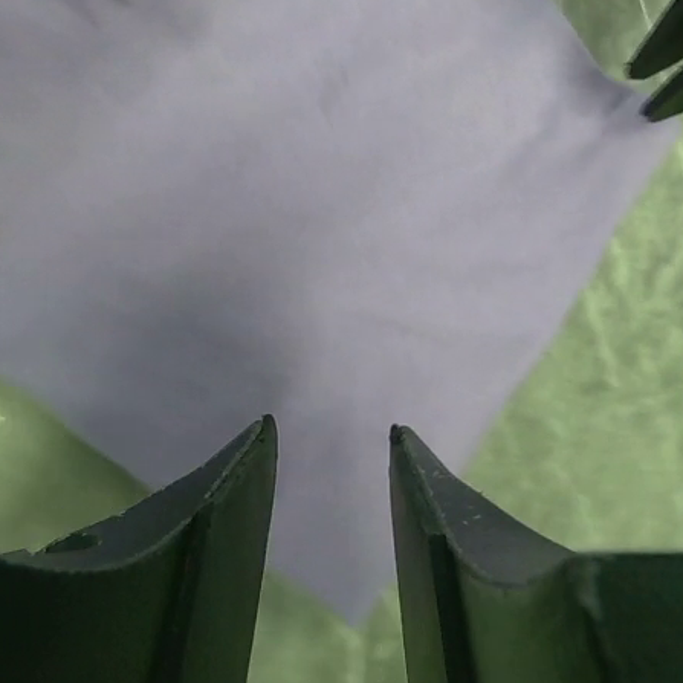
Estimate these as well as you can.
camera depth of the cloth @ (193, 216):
20.2 centimetres
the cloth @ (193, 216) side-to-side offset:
left by 5.0 centimetres
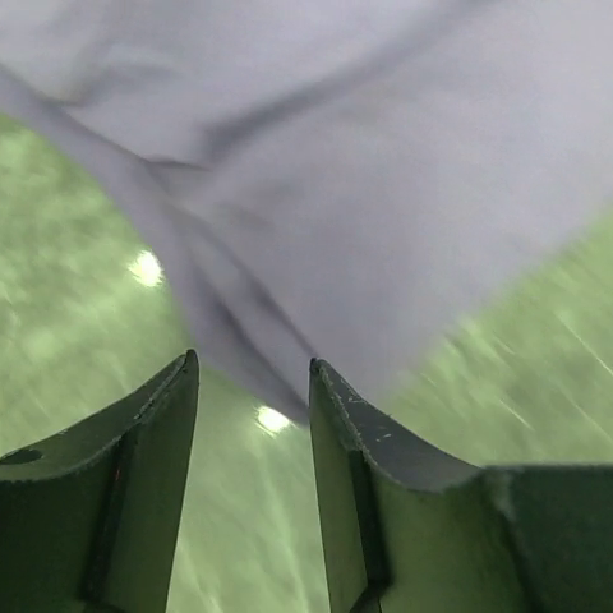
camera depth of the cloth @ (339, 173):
21.9 centimetres
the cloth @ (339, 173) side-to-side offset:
right by 3.4 centimetres
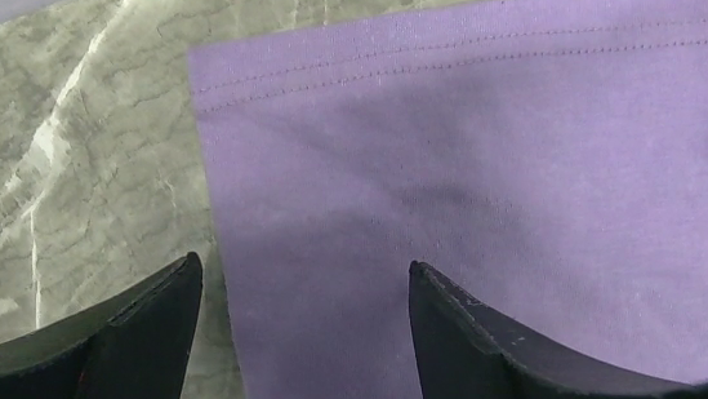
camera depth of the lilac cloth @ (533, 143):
15.6 centimetres
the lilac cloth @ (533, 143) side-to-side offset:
right by 7.1 centimetres
